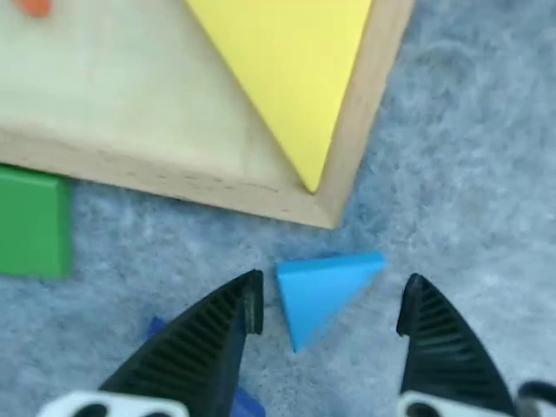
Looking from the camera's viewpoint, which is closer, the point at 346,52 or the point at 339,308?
the point at 346,52

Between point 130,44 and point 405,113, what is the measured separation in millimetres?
74

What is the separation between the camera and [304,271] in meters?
0.123

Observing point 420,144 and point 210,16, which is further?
point 420,144

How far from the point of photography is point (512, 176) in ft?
0.383

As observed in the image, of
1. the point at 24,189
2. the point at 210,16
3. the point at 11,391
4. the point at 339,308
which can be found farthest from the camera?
the point at 11,391

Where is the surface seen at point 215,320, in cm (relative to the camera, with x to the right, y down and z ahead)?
(-1.8, 2.8, 9.8)

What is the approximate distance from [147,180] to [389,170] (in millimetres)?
70

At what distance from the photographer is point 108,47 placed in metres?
0.099

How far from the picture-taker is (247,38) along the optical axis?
0.091m

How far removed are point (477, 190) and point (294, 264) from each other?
0.198ft

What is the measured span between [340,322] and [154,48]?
10.7 centimetres

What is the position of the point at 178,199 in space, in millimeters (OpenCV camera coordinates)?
(-33, -3, 120)

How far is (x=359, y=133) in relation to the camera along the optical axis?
102 millimetres

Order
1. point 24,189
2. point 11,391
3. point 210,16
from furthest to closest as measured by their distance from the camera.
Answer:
point 11,391
point 24,189
point 210,16

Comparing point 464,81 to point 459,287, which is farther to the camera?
point 459,287

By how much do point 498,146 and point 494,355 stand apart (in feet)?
0.277

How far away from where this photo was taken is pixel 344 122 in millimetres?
101

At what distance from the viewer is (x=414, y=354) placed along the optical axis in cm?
8.7

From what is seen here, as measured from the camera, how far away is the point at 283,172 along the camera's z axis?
11.1 cm

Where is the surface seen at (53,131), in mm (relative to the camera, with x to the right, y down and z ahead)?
(-64, -21, 108)

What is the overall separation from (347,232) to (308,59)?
56 mm

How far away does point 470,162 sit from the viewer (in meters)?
0.115
